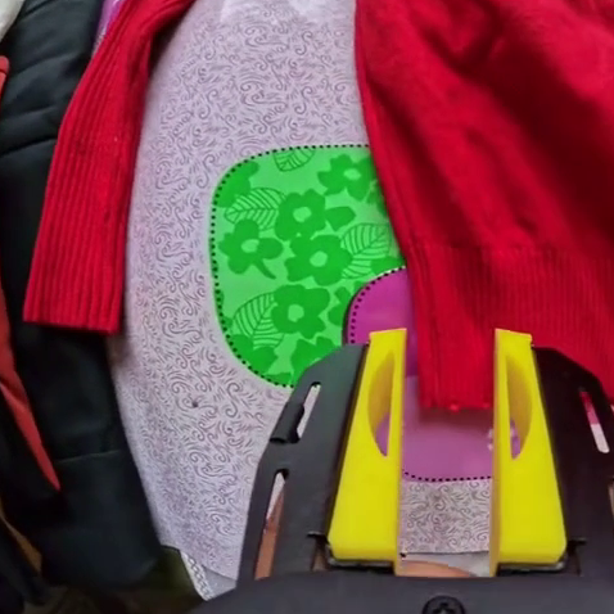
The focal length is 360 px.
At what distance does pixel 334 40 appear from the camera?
7.92 inches

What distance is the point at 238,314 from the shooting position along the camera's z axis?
209 mm

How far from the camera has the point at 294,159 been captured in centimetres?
20.4

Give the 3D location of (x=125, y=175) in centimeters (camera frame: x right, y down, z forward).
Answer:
(-12.5, -8.6, 22.7)

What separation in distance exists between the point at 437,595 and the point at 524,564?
0.022m

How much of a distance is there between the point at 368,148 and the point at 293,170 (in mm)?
44

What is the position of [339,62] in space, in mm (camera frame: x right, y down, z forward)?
(9, -151, 200)

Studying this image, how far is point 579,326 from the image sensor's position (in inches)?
6.38

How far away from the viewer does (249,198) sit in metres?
0.211

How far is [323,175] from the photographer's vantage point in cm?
19.9

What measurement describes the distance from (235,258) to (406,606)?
192 millimetres

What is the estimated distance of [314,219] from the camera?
19.8cm

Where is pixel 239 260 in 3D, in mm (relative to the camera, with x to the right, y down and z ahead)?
(-39, -27, 211)

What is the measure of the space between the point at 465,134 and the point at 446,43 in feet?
0.219

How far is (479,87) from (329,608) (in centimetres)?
25.1

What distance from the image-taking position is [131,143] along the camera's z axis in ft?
0.748

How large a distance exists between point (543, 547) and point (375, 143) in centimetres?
19.9

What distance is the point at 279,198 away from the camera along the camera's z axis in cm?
20.6
